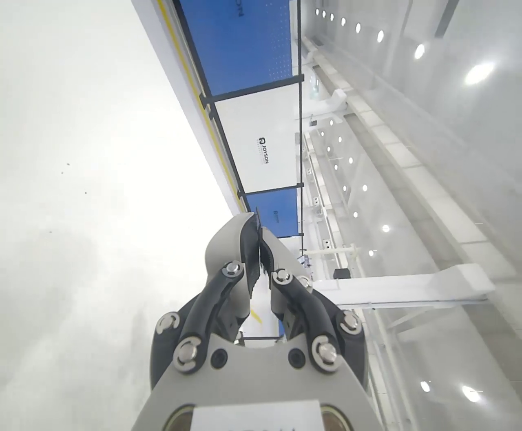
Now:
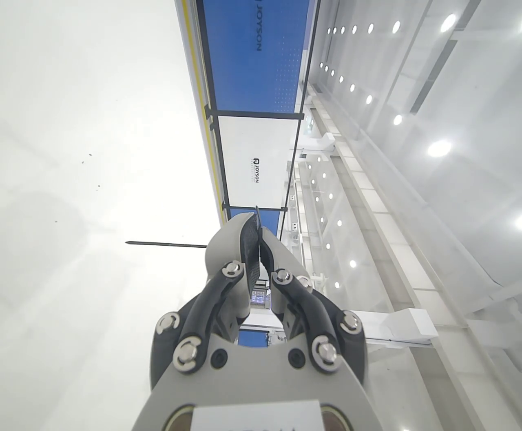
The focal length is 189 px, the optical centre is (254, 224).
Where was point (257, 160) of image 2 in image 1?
[262, 139]
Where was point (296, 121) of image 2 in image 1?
[296, 85]
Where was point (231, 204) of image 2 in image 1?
[245, 191]
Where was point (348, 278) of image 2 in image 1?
[382, 244]
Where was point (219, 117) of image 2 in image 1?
[216, 103]
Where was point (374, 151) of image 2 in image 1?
[393, 98]
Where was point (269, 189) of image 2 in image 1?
[282, 167]
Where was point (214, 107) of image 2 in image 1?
[208, 94]
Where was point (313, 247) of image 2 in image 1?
[340, 218]
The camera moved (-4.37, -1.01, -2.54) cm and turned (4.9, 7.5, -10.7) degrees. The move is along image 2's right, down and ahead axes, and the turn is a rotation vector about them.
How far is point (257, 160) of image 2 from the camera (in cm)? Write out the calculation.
In image 1: (262, 139)
Lens distortion: small
Without the rotation = (262, 139) rotated by (-4.9, -7.5, 10.7) degrees = (251, 158)
Parallax in x = 251 - 257 = -6 px, too small to triangulate
Depth ≈ 223.9 cm
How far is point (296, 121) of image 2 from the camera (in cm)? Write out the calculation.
In image 1: (296, 85)
Lens distortion: small
Without the rotation = (296, 85) rotated by (-4.9, -7.5, 10.7) degrees = (291, 119)
Parallax in x = 291 - 296 = -5 px, too small to triangulate
Depth ≈ 192.4 cm
